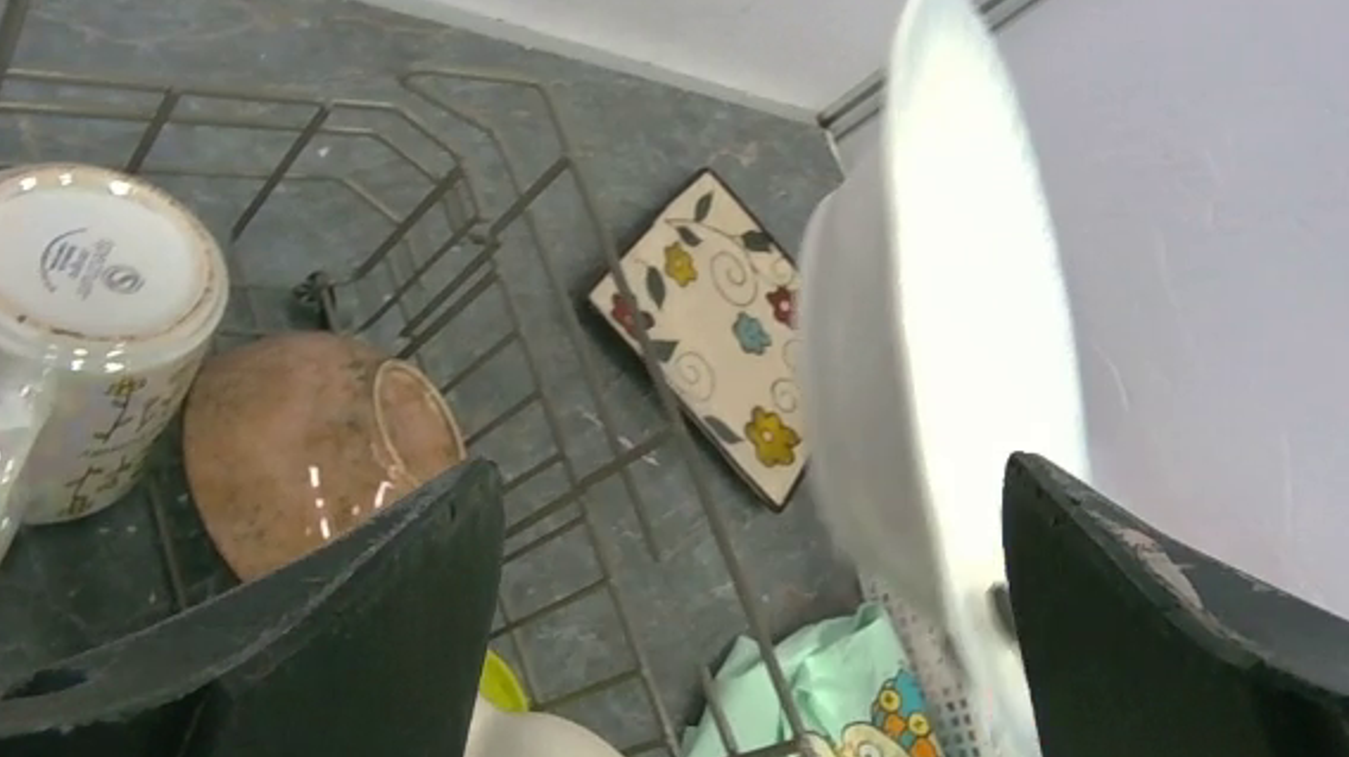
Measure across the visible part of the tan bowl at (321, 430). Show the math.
True size ≈ 10.0 cm
Edges: (192, 494), (413, 369)
Apparent size = √((413 − 192)² + (494 − 369)²) = 254 px
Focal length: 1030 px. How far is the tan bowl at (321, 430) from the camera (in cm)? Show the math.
Distance = focal length × true size ÷ apparent size = 1030 × 10.0 ÷ 254 = 40.6 cm
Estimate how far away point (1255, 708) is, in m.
0.073
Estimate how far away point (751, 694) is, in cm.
63.3
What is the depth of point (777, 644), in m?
0.680
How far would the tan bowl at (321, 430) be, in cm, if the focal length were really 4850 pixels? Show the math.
Distance = focal length × true size ÷ apparent size = 4850 × 10.0 ÷ 254 = 190.9 cm
